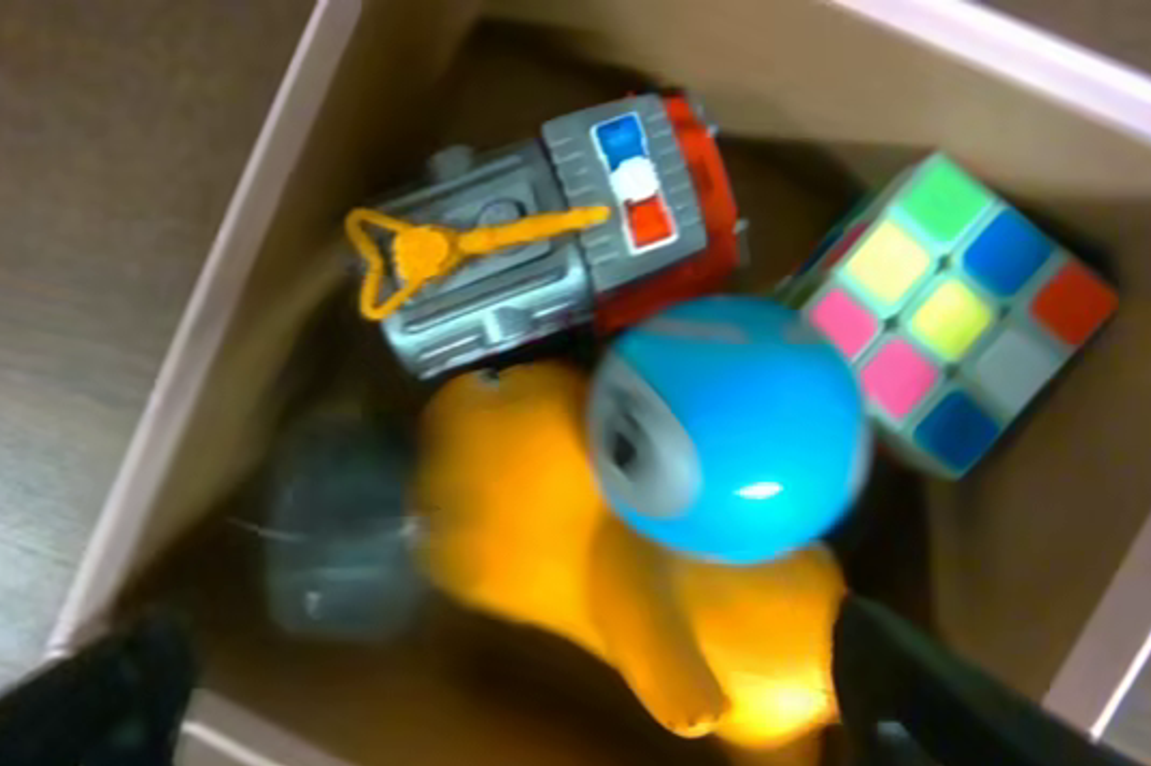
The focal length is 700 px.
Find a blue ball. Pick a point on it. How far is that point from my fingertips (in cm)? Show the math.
Where the fingertips would meet: pixel (491, 641), depth ~ 9.5 cm
Blue ball: pixel (730, 440), depth ~ 13.6 cm
Forward = object depth - fingertip depth = 13.6 - 9.5 = 4.1 cm
Right of the fingertips ~ 4.7 cm
Down from the fingertips ~ -2.4 cm
Total distance = sqrt(forward**2 + right**2 + down**2) = sqrt(4.1**2 + 4.7**2 + (-2.4)**2) = 6.7 cm
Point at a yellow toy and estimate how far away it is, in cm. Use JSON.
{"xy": [711, 631], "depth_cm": 16.1}
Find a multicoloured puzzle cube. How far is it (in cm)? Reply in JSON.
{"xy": [956, 304], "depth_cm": 16.5}
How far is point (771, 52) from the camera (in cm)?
15.6
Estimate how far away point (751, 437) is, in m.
0.136
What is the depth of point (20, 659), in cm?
25.4
